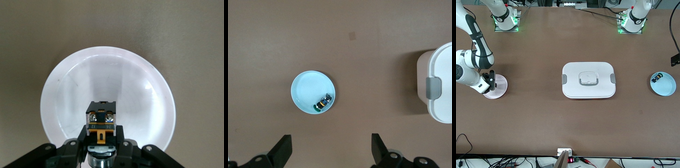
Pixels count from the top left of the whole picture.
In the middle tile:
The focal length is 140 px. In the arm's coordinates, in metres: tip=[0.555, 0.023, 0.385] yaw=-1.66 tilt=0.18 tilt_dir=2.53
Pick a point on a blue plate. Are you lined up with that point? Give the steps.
Blue plate: pixel (306, 87)
Going straight down, the gripper lands at: (347, 77)
Offset right in the picture ~ -0.170 m
Offset up in the picture ~ -0.043 m
Picture right, in the arm's axes = (cos(yaw), sin(yaw)) = (cos(-1.66), sin(-1.66)) = (-0.089, -0.996)
Picture up, in the arm's axes = (-sin(yaw), cos(yaw)) = (0.996, -0.089)
Move = offset right * picture right + offset up * picture up = -0.170 * (-0.089, -0.996) + (-0.043) * (0.996, -0.089) = (-0.028, 0.173) m
Target = tip + move = (0.555, 0.023) + (-0.028, 0.173) = (0.527, 0.196) m
Length of the move = sqrt((-0.028)**2 + 0.173**2) = 0.175 m
Lined up (within 0.02 m)? 0.175 >= 0.02, so no
